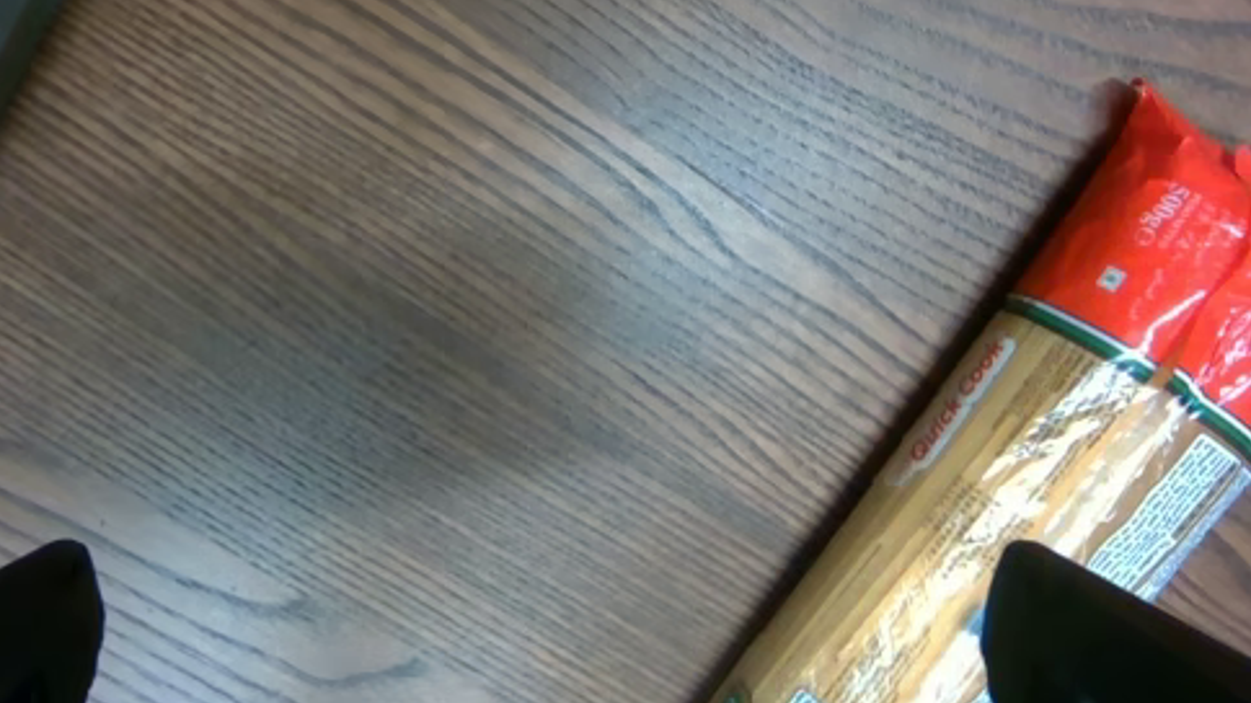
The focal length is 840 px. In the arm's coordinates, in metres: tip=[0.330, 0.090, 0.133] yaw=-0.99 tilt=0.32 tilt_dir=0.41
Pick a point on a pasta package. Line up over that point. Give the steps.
Pasta package: at (1128, 394)
Going straight down, the gripper lands at: (499, 344)
Offset right in the image: about 0.164 m
Offset up in the image: about -0.009 m
Image right, in the arm's axes = (cos(yaw), sin(yaw)) = (cos(-0.99), sin(-0.99)) = (0.549, -0.836)
Image up, in the arm's axes = (-sin(yaw), cos(yaw)) = (0.836, 0.549)
Move = offset right * image right + offset up * image up = 0.164 * (0.549, -0.836) + (-0.009) * (0.836, 0.549) = (0.083, -0.142) m
New position = tip + move = (0.330, 0.090) + (0.083, -0.142) = (0.413, -0.052) m
Length of the move = sqrt(0.083^2 + (-0.142)^2) = 0.164 m
Lined up to begin with (within 0.02 m)? 0.164 >= 0.02, so no
